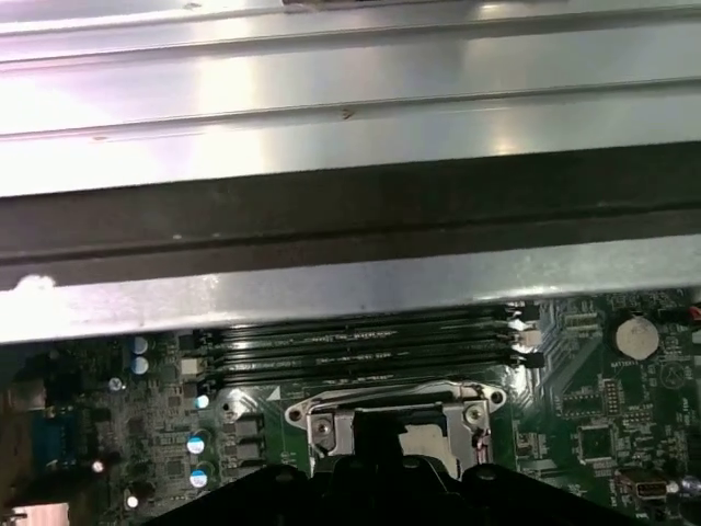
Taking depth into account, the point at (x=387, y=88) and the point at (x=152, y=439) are 211 mm apart.
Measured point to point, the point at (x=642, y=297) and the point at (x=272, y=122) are 203 mm apart.
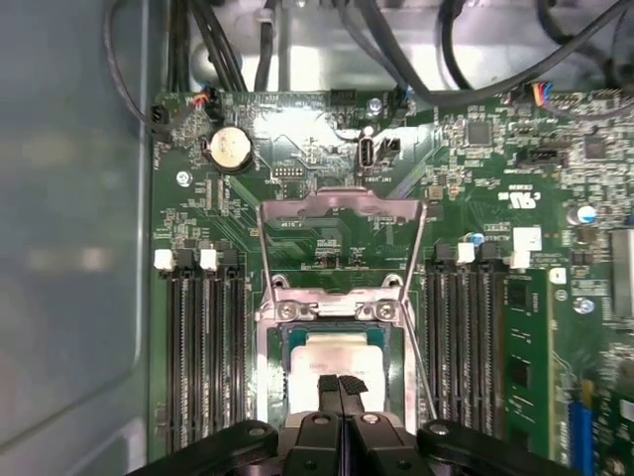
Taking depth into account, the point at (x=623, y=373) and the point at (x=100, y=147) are 234 mm apart.
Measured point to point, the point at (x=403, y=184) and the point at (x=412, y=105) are 40 mm apart.
